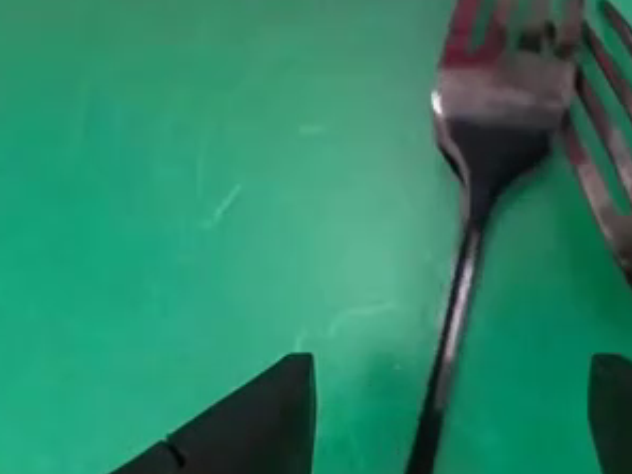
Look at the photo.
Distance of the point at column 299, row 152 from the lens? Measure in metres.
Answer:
Close to 0.154 metres.
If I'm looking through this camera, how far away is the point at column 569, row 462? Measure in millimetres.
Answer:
Maybe 133 millimetres.
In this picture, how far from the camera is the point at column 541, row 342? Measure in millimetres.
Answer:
137 millimetres.
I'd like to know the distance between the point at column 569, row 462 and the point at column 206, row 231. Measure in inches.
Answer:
My estimate is 3.6 inches.
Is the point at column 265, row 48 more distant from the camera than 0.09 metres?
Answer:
Yes.
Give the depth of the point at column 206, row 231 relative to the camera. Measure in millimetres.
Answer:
About 157 millimetres from the camera.
